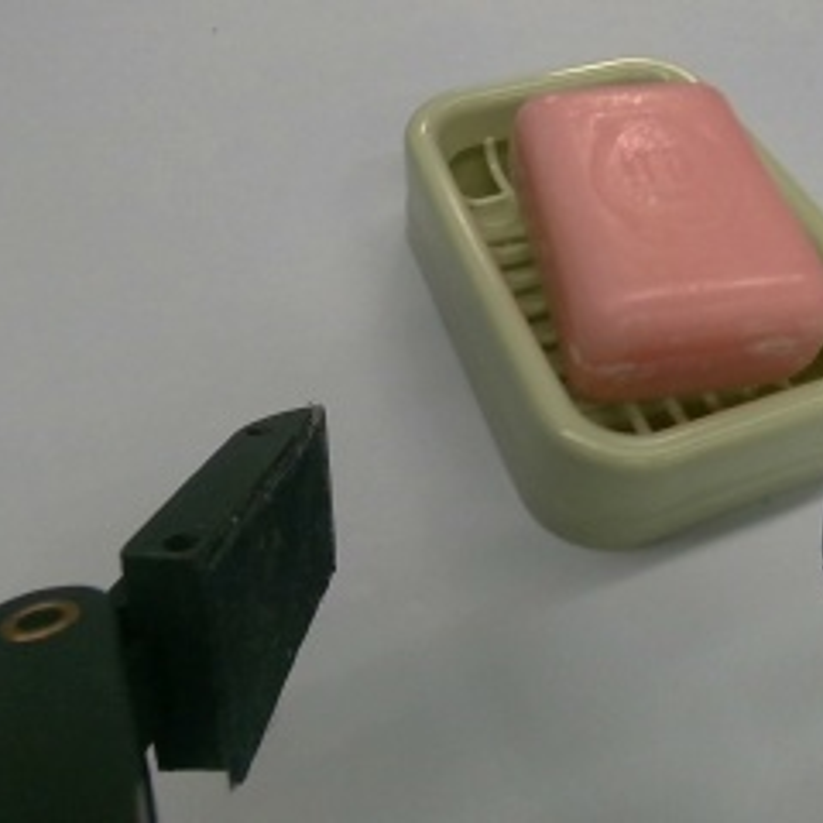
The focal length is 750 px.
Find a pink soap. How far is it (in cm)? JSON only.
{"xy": [666, 241], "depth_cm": 14.6}
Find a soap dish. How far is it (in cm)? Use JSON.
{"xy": [666, 464], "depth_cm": 13.9}
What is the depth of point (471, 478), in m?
0.170
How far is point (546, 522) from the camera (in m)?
0.161
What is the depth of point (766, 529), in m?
0.164
